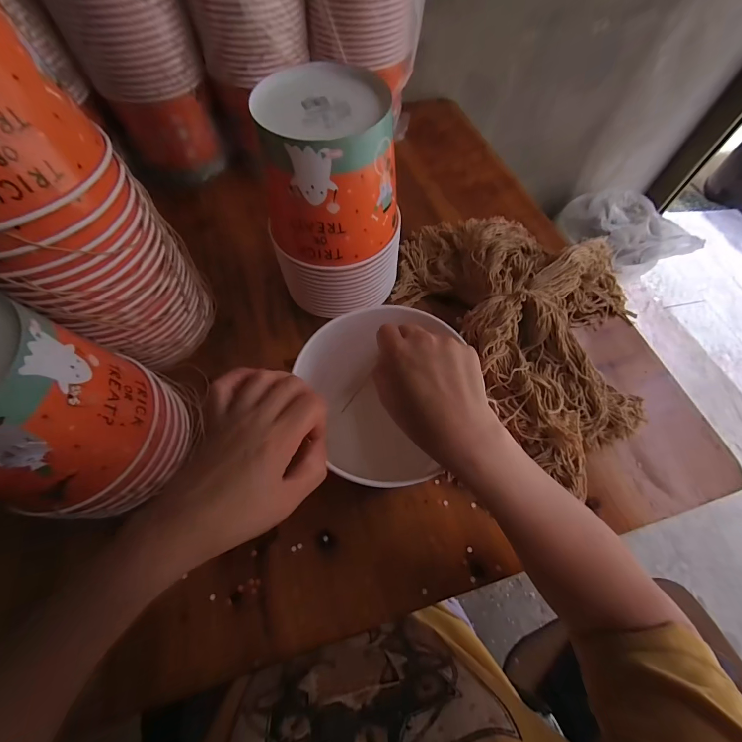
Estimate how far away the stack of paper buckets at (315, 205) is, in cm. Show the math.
Endpoints: (313, 61), (355, 309)
Physical size ≈ 30.7 cm
Apparent size = √((355 - 313)² + (309 - 61)²) = 252 px
Focal length ≈ 340 px
Distance from the camera = focal length · physical size / apparent size = 340 · 30.7 / 252 = 41.4 cm
